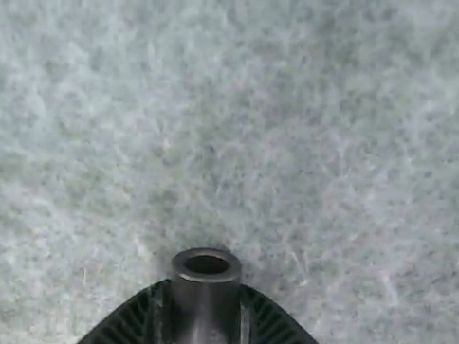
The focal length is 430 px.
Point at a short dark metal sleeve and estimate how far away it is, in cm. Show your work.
Pixel: (206, 274)
Opposite edges: (171, 316), (237, 319)
Span in the image = √((237 - 171)² + (319 - 316)²) = 66 px
Actual span ≈ 1.8 cm
Depth = focal length · actual span / span in the image = 430 · 1.8 / 66 = 11.7 cm
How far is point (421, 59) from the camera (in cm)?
10.4
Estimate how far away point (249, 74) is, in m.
0.106
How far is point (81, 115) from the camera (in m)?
0.110
